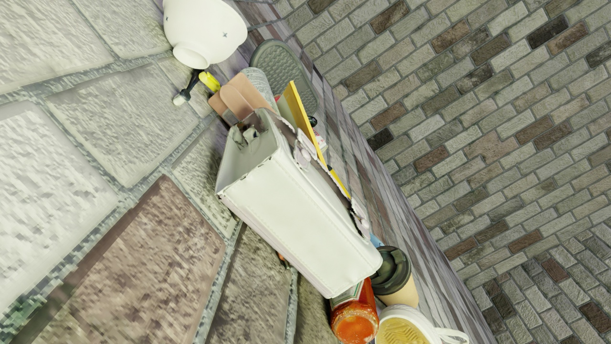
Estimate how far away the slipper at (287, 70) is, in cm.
93.0
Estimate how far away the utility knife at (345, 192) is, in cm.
104.8
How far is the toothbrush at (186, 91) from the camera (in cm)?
57.4
